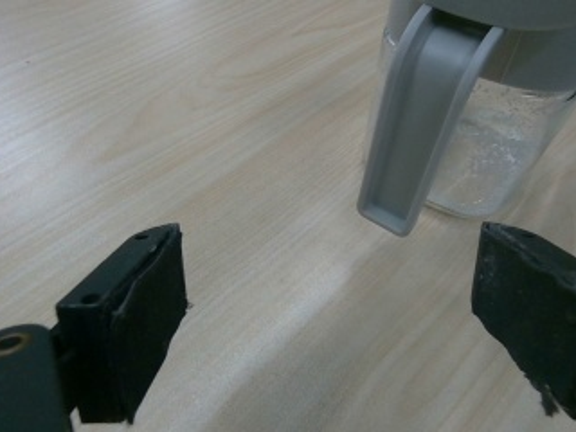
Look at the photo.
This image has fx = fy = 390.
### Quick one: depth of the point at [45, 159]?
0.194 m

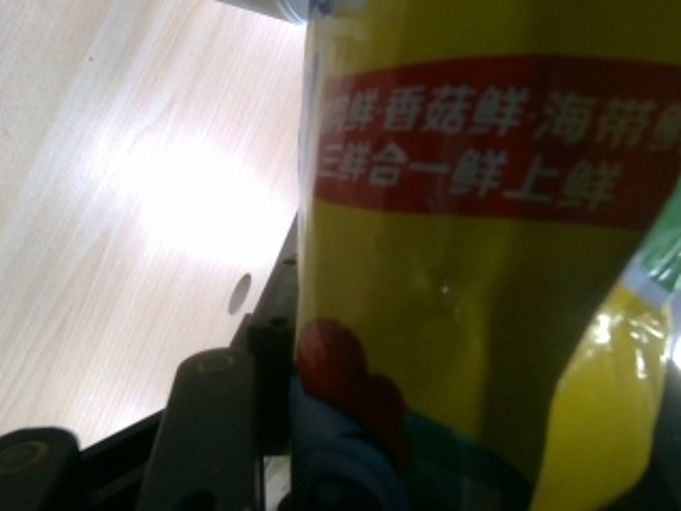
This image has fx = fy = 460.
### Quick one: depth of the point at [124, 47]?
0.216 m

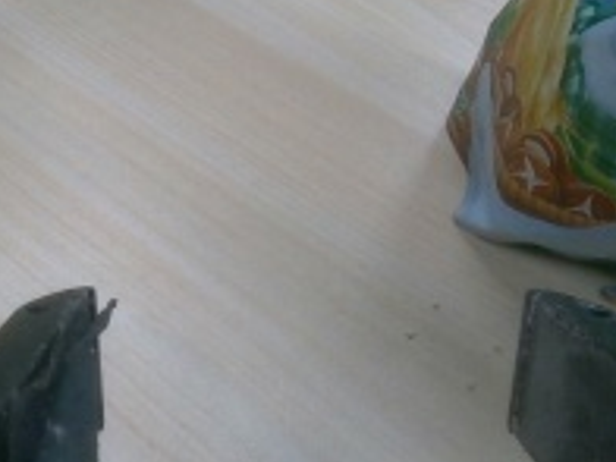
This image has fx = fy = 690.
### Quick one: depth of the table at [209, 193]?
0.173 m

